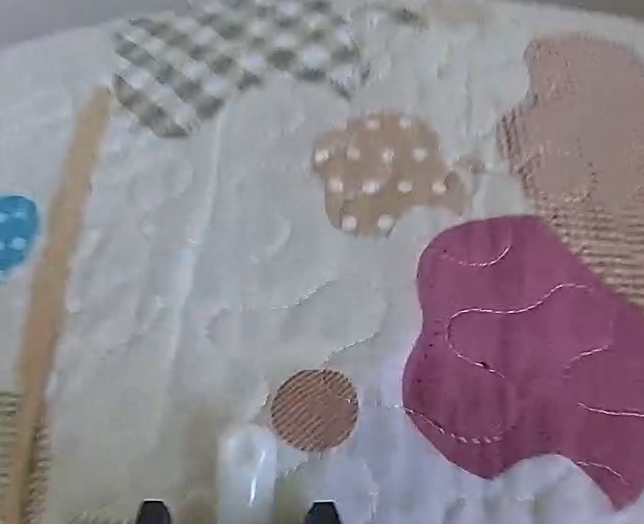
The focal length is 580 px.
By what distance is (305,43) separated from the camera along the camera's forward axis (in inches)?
8.47

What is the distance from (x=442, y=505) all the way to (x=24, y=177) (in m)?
0.186

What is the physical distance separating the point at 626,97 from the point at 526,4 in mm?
63

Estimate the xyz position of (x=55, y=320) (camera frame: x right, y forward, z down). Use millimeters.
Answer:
(-81, 163, 16)

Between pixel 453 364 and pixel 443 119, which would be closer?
pixel 453 364

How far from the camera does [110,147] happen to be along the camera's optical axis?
0.660ft

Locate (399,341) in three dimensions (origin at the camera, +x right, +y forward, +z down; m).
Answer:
(0.020, 0.148, 0.020)

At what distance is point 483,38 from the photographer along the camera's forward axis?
0.209m

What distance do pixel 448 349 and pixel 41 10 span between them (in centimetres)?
32.2

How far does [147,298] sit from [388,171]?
0.083m

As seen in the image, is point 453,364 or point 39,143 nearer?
point 453,364

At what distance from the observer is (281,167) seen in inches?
7.24

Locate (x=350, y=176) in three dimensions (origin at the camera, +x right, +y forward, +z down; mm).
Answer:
(9, 179, -27)

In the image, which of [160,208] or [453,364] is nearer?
[453,364]

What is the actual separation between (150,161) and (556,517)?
167mm

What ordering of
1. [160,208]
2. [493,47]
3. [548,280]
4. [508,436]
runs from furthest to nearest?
[493,47] → [160,208] → [548,280] → [508,436]

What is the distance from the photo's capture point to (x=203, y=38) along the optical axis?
0.741 feet

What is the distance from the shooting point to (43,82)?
9.12 inches

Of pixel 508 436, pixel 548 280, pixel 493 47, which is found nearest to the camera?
pixel 508 436

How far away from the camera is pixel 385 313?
15.3 cm

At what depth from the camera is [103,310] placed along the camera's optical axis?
0.163 metres

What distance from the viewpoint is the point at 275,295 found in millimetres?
160

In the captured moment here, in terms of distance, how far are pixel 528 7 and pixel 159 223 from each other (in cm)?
17.9
